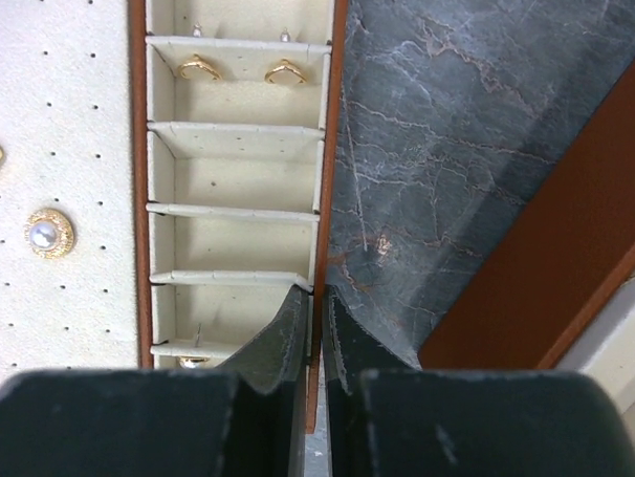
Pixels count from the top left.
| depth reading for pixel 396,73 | 141 mm |
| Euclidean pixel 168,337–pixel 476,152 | 127 mm |
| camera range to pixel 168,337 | 143 mm |
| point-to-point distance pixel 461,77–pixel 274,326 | 106 mm |
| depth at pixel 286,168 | 136 mm |
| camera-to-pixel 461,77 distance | 141 mm |
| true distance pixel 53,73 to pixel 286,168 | 79 mm |
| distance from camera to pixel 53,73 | 128 mm |
